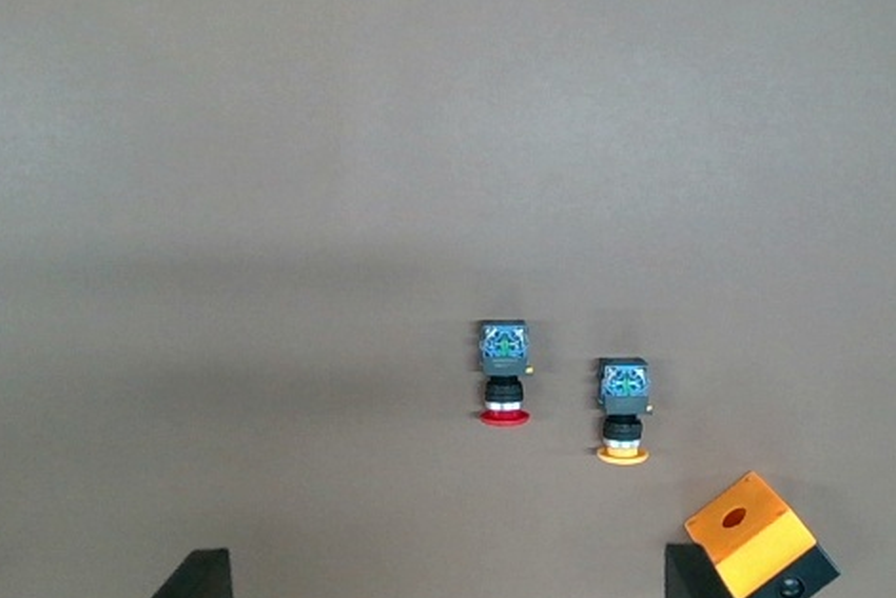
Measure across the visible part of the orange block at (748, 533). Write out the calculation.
Actual span ≈ 7.6 cm
Edge pixels: (719, 495), (778, 572)
Span in pixels = √((778 − 719)² + (572 − 495)²) = 97 px
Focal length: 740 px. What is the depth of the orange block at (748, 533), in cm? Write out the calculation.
Distance = focal length × actual span / span in pixels = 740 × 7.6 / 97 = 58.0 cm
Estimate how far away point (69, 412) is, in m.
0.566
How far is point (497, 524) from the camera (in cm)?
58.8
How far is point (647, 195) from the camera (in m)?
0.551
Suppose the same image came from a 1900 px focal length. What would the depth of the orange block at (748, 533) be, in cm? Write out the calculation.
Distance = focal length × actual span / span in pixels = 1900 × 7.6 / 97 = 148.9 cm
